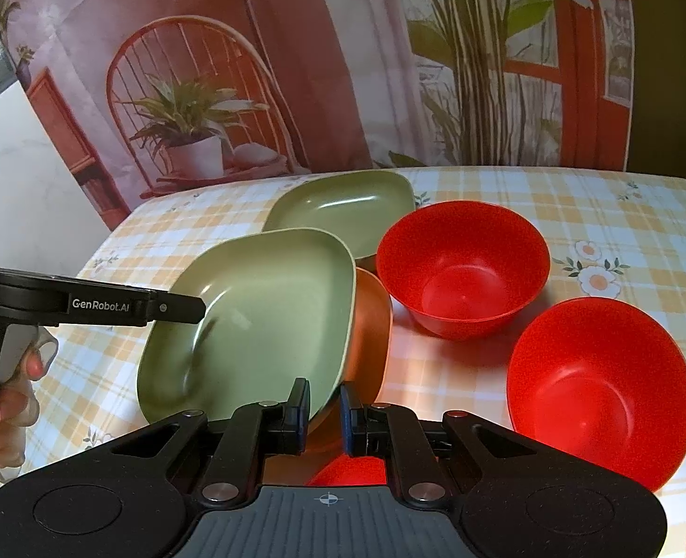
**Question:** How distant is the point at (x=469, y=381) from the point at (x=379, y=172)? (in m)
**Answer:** 0.246 metres.

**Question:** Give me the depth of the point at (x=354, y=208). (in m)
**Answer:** 0.382 metres.

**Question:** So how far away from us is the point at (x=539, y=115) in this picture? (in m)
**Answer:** 0.377 metres.

